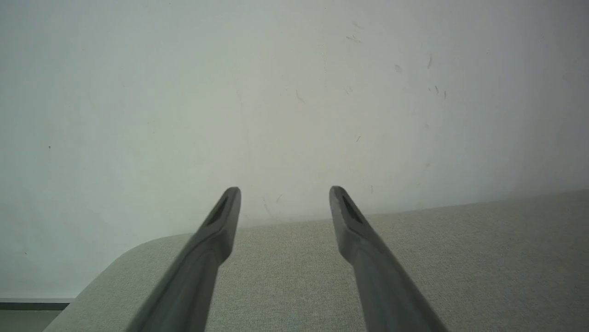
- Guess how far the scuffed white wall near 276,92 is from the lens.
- Around 413 millimeters.
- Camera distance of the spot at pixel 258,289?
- Roughly 285 millimeters from the viewpoint.
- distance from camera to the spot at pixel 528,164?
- Somewhere near 475 millimeters.
